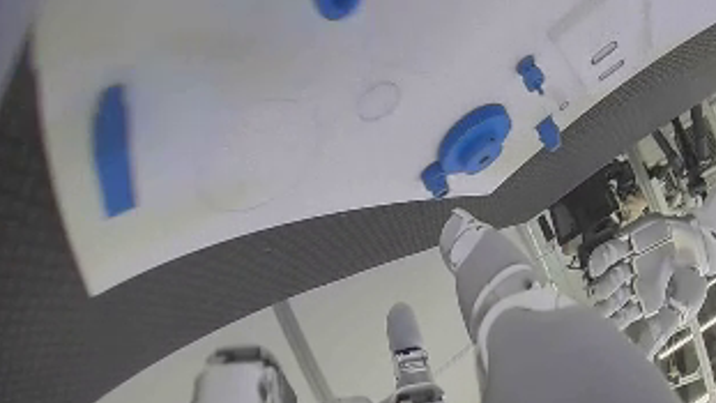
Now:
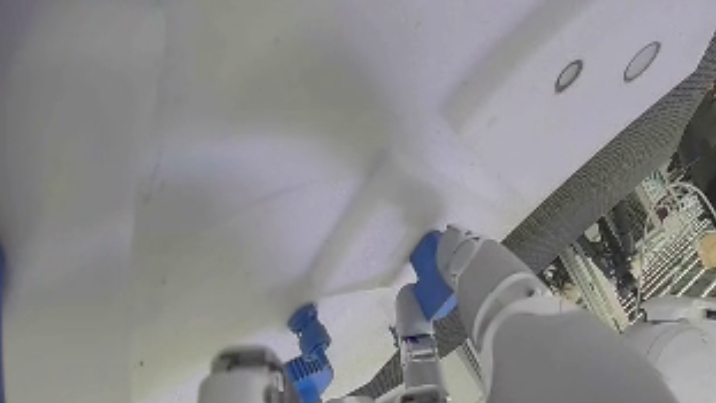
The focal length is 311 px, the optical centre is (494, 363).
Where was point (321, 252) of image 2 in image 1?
[562, 16]
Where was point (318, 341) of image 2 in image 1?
[540, 74]
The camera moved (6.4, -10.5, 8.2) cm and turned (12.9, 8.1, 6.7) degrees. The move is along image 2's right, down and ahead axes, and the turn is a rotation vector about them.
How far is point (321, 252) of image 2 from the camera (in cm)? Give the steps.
Same point in image 1: (562, 16)
Lens distortion: too large to triangulate
Depth ≈ 10.0 cm
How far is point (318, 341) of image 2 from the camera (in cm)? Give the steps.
Same point in image 1: (540, 74)
Lens distortion: too large to triangulate
Depth ≈ 12.2 cm
